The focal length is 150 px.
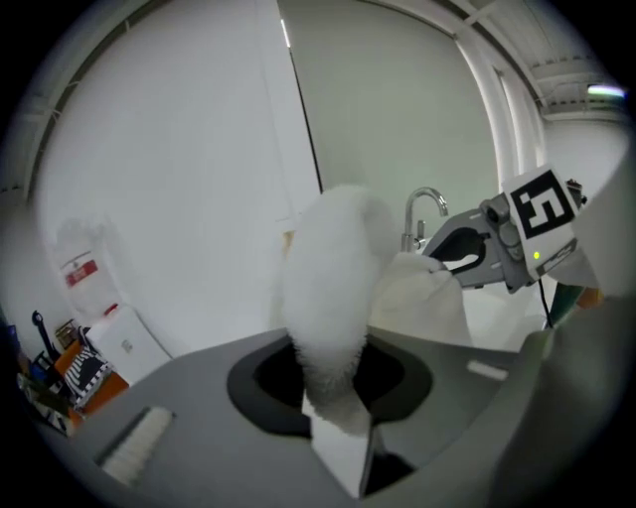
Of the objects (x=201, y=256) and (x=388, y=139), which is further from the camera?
(x=388, y=139)

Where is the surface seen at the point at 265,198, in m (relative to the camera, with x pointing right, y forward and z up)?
(-0.160, 0.405, 0.158)

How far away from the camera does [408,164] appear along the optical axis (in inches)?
21.98

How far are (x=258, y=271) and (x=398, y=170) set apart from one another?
70.0cm

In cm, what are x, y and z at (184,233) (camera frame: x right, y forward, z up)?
(-45.1, 38.9, 6.4)

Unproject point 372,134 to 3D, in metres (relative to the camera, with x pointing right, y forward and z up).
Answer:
(0.210, 0.494, 0.486)

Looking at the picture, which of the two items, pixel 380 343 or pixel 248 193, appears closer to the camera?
pixel 380 343

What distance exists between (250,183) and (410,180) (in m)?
0.662

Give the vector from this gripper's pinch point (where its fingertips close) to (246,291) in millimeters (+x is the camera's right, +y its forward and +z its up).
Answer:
(-266, 371, -81)

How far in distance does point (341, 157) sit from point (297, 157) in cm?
21.1

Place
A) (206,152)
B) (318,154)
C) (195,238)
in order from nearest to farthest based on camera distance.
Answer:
(206,152), (195,238), (318,154)

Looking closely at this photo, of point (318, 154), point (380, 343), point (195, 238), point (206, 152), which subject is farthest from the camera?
point (318, 154)

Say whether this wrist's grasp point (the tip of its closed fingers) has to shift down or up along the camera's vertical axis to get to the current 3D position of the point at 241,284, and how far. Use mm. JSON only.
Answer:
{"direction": "down", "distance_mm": 55}

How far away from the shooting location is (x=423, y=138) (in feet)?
1.731

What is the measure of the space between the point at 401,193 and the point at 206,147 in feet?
2.496

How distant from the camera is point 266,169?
38.0cm

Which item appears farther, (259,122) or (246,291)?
(246,291)

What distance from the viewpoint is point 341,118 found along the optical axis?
457mm

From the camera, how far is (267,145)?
1.176 feet

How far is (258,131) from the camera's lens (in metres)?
0.340

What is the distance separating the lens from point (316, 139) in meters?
0.472

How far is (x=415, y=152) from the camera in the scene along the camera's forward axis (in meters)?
0.545

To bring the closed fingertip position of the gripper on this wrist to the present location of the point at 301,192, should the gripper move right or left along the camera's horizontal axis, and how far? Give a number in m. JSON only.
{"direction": "left", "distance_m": 0.064}

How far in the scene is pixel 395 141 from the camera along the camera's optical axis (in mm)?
516

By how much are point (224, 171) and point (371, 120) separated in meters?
0.588

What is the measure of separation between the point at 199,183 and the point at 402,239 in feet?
2.219

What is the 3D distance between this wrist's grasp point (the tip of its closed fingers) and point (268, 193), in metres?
0.402
